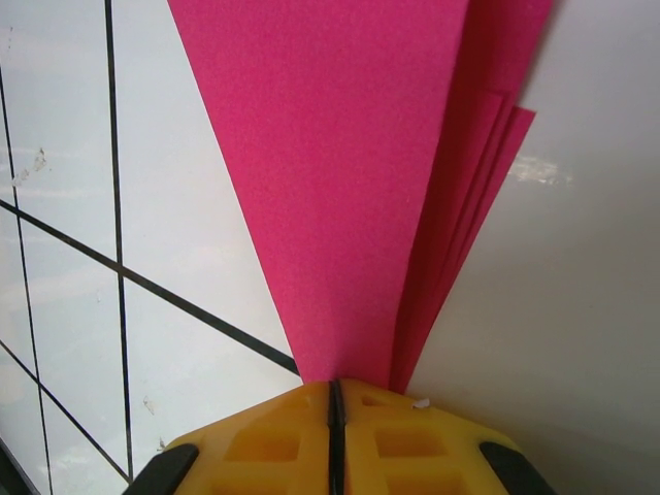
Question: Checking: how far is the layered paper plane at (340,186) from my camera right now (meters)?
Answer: Close to 0.077 m.

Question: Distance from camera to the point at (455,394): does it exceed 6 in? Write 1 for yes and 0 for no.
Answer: 0

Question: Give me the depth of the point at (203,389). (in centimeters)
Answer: I'd say 12.9 cm.

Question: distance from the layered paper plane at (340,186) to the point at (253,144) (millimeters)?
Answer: Straight line: 26 mm.

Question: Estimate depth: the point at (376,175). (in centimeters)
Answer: Depth: 7.2 cm.

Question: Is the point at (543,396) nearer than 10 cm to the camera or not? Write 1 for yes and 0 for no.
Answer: 1

